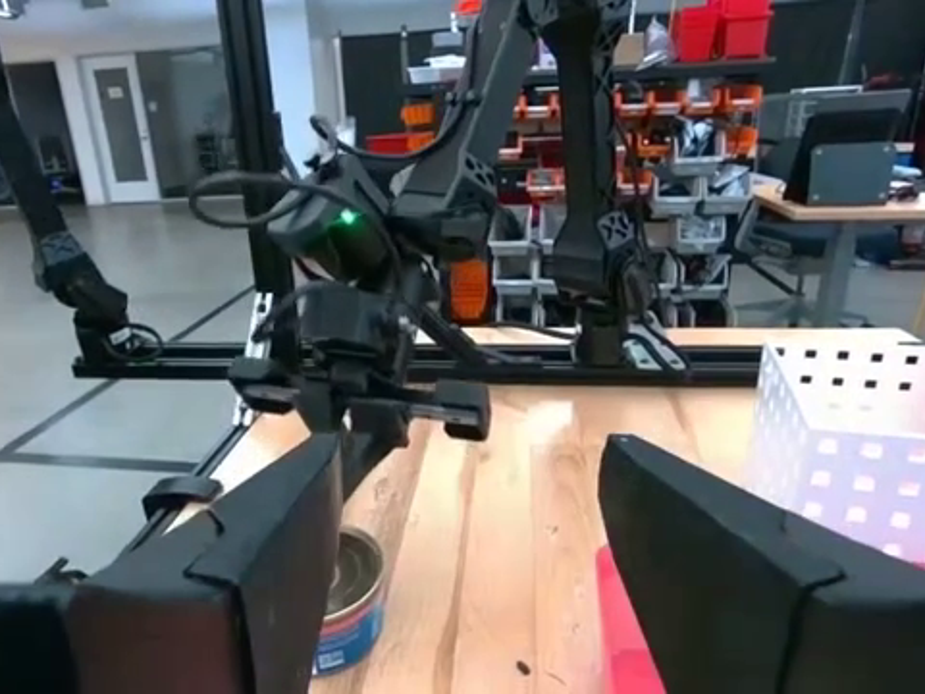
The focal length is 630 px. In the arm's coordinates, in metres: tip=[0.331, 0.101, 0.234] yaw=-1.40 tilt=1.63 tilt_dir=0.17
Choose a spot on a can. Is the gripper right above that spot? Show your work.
Can: pixel (351, 629)
Spot straight below the gripper: below the image
Gap right in the image ≈ -0.056 m
Gap up in the image ≈ 0.184 m
Image right, in the arm's axes = (cos(yaw), sin(yaw)) = (cos(-1.40), sin(-1.40)) = (0.170, -0.985)
Image up, in the arm's axes = (-sin(yaw), cos(yaw)) = (0.985, 0.170)
Move = gap right * image right + gap up * image up = -0.056 * (0.170, -0.985) + 0.184 * (0.985, 0.170) = (0.172, 0.086) m
Target = tip + move = (0.331, 0.101) + (0.172, 0.086) = (0.503, 0.187) m
Length of the move = sqrt(0.172^2 + 0.086^2) = 0.192 m
Lined up (within 0.02 m)? 0.192 >= 0.02, so no
